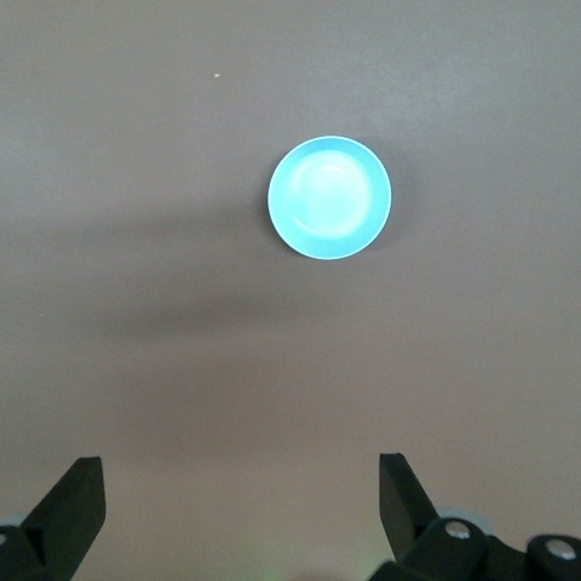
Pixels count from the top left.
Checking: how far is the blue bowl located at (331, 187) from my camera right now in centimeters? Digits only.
49.5

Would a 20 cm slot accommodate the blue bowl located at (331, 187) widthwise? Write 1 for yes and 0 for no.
1

